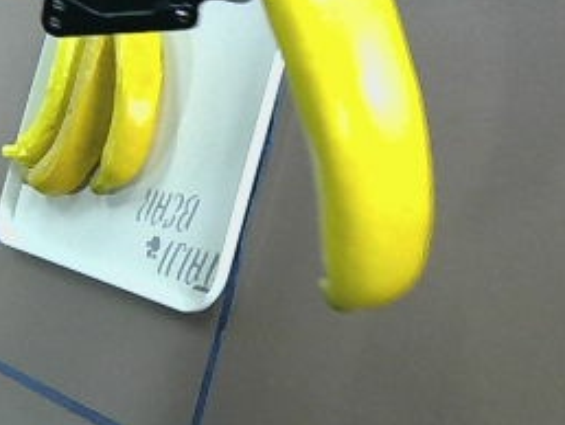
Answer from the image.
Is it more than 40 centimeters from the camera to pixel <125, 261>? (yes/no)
yes
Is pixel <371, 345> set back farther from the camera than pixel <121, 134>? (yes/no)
no
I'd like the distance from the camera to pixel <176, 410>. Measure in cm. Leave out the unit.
73.9
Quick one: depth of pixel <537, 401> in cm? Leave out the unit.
51.3
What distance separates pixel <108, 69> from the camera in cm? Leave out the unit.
88.3
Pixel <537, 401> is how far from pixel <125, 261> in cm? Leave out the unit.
41.6
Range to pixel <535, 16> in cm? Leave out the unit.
57.0
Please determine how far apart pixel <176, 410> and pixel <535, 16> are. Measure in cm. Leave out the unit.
37.8
